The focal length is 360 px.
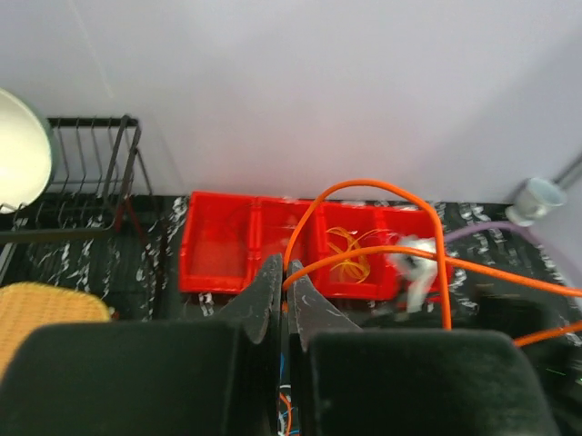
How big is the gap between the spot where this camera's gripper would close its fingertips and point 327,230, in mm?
586

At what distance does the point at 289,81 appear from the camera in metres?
0.561

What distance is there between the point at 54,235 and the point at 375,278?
505 millimetres

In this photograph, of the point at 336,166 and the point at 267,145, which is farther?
the point at 336,166

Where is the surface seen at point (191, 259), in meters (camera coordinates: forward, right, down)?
(0.639, -0.182, 0.069)

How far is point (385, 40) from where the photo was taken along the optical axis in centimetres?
52.5

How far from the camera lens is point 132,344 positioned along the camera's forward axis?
32 mm

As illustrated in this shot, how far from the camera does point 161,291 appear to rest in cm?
61.1

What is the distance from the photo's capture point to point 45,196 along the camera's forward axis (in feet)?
2.250

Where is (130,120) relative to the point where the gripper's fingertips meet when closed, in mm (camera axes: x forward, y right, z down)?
(343, -224, -161)

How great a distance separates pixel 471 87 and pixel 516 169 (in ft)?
0.995

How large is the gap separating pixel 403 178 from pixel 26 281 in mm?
742

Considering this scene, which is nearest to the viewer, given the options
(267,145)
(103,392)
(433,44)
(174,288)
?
(103,392)

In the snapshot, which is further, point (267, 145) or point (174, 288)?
point (267, 145)

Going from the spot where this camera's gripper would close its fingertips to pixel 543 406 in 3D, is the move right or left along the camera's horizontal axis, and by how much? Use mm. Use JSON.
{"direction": "right", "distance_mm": 24}

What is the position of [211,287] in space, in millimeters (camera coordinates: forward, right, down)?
(593, -135, 111)

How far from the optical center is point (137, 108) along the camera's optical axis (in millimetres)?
569

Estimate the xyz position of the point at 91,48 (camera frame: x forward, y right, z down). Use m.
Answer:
(0.486, -0.279, -0.240)

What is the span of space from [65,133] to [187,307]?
0.352 m

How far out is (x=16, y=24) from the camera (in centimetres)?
45.2

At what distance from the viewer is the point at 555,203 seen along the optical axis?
0.791 m

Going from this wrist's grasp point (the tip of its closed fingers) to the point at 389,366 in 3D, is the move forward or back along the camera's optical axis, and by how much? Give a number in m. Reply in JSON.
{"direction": "back", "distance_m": 0.108}

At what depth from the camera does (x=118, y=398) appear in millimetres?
30

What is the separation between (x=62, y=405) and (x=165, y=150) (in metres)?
0.666

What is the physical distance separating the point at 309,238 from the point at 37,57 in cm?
50.6

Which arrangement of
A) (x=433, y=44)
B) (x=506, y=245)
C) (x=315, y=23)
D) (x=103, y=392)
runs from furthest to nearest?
(x=506, y=245), (x=433, y=44), (x=315, y=23), (x=103, y=392)

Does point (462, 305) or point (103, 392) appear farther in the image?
point (462, 305)
